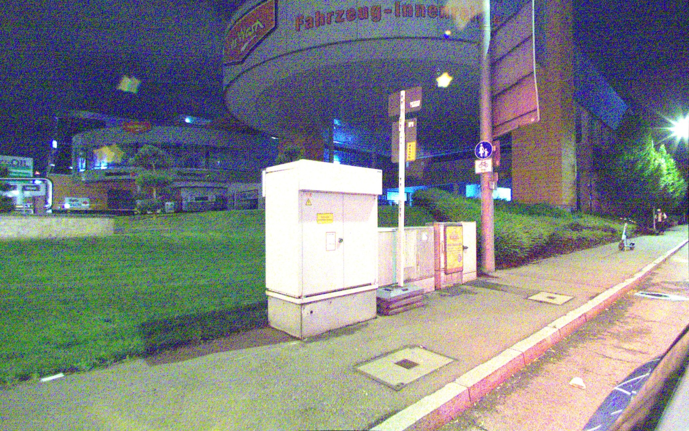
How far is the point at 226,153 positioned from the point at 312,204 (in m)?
60.8

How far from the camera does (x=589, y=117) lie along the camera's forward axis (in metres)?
35.0

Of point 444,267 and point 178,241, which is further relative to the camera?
point 178,241

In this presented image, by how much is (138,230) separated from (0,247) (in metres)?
3.31

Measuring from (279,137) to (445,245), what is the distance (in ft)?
149

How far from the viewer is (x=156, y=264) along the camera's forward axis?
5718 millimetres

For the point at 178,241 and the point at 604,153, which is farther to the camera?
the point at 604,153

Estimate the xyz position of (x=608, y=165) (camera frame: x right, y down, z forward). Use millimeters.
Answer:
(22840, -3744, 30327)

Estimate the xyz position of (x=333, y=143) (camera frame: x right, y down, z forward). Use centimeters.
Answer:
(-85, -922, 5000)

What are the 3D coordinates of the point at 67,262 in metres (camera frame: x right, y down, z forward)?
(-3.98, 0.72, 5.21)

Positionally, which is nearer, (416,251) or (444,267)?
(416,251)

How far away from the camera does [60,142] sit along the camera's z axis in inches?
2078

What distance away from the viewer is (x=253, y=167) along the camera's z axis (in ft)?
173

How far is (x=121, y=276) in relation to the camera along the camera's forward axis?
16.7 ft

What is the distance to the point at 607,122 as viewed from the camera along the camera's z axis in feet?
132

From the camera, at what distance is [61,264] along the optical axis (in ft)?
16.8

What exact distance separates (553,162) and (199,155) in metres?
51.4

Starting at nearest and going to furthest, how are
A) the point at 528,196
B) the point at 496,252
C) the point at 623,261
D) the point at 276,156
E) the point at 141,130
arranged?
1. the point at 496,252
2. the point at 623,261
3. the point at 276,156
4. the point at 528,196
5. the point at 141,130

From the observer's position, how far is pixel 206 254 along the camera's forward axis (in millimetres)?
6774

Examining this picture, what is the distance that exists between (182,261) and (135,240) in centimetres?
133

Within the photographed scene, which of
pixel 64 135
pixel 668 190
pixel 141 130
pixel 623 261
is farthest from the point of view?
pixel 64 135

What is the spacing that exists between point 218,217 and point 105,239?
5.46 metres

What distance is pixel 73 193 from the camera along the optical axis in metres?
53.5
